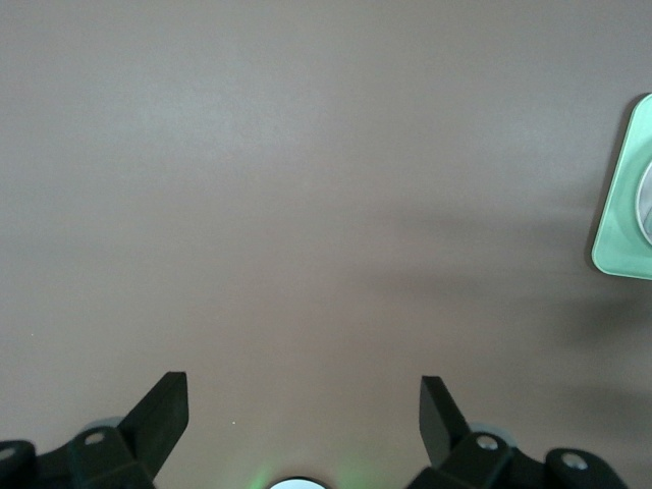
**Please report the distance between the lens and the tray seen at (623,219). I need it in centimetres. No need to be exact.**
58 centimetres

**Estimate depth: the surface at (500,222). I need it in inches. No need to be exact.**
23 inches

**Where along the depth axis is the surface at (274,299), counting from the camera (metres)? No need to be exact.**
0.63 metres

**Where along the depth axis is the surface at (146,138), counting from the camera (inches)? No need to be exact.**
23 inches

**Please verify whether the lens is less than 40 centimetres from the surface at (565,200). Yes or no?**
no

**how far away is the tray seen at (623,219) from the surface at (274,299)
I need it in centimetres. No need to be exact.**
54 centimetres

